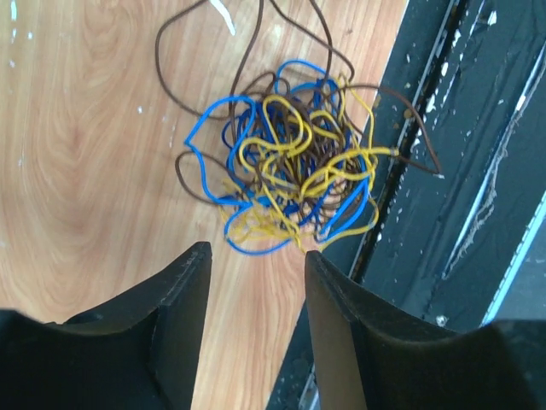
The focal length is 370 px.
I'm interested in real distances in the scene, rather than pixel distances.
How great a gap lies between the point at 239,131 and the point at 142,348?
0.565 feet

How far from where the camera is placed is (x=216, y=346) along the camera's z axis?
27.0 centimetres

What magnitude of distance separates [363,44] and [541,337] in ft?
0.744

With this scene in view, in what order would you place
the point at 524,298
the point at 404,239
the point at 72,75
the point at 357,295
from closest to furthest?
1. the point at 357,295
2. the point at 72,75
3. the point at 404,239
4. the point at 524,298

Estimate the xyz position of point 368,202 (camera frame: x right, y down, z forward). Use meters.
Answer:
(0.069, -0.001, 0.269)

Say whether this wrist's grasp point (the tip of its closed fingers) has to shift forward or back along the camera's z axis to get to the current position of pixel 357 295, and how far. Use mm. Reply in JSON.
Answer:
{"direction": "back", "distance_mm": 53}

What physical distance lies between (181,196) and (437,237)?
0.621 feet

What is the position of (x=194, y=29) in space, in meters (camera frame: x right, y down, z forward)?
(-0.045, -0.100, 0.208)

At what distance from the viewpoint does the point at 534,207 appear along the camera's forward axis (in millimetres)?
285

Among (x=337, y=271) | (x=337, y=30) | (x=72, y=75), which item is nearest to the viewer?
(x=337, y=271)

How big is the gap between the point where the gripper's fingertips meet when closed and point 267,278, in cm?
11.8

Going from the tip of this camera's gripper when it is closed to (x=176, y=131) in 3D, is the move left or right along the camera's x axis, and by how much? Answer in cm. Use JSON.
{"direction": "left", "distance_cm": 5.2}

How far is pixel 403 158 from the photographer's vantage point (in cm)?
26.0

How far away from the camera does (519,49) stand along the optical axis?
0.820 feet

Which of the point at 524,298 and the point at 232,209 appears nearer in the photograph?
the point at 232,209

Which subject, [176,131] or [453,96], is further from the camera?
[453,96]

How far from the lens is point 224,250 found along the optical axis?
0.820 feet

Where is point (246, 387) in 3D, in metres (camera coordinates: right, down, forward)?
(-0.021, 0.143, 0.286)

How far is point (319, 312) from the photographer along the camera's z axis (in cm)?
10.7

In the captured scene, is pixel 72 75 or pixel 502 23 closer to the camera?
pixel 72 75

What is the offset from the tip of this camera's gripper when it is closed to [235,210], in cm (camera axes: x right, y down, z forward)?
(-1.8, -1.6, 9.3)

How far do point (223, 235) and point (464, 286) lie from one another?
19.5 centimetres

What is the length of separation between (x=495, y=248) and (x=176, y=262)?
26.5cm

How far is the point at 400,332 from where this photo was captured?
0.224ft

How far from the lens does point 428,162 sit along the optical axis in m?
0.263

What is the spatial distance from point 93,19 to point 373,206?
212mm

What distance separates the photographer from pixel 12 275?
0.740ft
